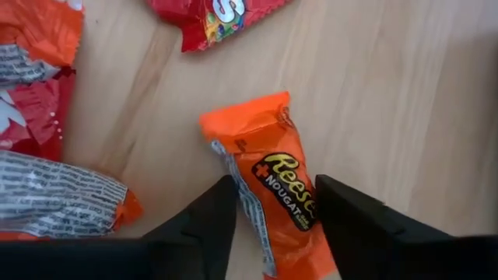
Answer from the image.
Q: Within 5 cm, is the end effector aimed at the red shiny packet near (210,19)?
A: No
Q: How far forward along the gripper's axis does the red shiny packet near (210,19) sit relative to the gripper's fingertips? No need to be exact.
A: 1 cm
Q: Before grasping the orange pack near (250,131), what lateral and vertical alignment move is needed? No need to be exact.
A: Left: 1 cm / up: 3 cm
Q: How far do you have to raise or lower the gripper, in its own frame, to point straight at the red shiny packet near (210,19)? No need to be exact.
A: Up: 7 cm
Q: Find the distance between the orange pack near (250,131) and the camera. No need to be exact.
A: 8 cm
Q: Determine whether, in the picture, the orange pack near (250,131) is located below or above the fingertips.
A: Above
